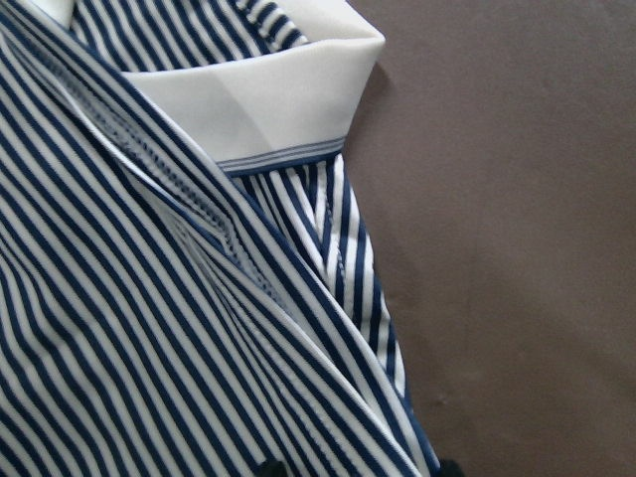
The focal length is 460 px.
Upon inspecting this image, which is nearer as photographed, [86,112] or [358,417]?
[358,417]

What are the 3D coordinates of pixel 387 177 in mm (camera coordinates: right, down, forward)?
(24, -21, 161)

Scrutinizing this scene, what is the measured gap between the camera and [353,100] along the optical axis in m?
0.159

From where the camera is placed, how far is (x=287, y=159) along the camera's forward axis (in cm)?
15.9

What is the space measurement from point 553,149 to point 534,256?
3.7cm

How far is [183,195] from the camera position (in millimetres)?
157

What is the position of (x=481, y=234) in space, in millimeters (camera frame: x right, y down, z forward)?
(55, -1, 154)

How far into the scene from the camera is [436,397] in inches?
5.90

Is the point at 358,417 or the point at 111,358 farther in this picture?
the point at 111,358

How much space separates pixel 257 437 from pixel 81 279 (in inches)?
3.23

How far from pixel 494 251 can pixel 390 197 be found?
39mm

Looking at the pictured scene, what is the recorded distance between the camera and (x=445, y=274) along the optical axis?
0.506ft

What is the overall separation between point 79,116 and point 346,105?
0.314 feet

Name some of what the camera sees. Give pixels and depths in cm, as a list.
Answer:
- collar [268, 98]: 15.9 cm

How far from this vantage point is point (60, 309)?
16.0 cm

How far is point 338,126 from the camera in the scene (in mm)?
160

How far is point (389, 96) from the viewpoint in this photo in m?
0.164
